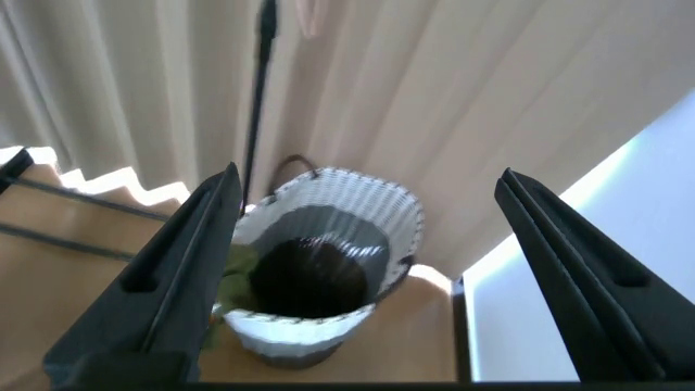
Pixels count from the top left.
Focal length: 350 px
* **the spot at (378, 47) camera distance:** 714 mm
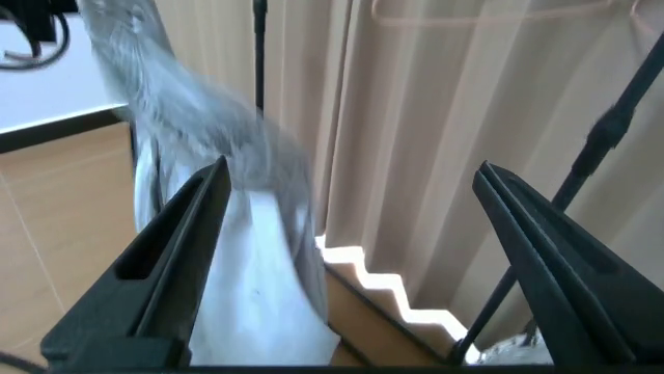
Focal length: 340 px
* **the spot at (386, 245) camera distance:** 1073 mm
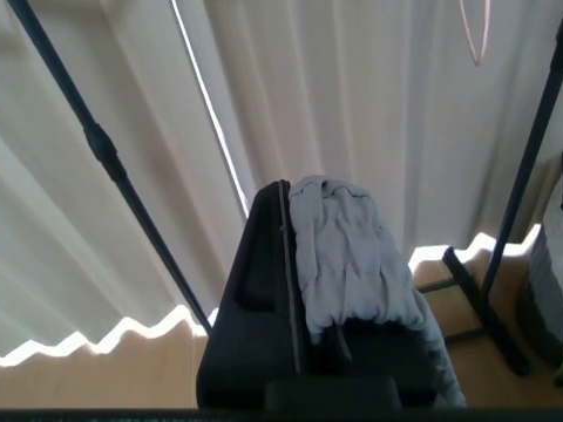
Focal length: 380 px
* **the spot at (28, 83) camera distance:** 668 mm
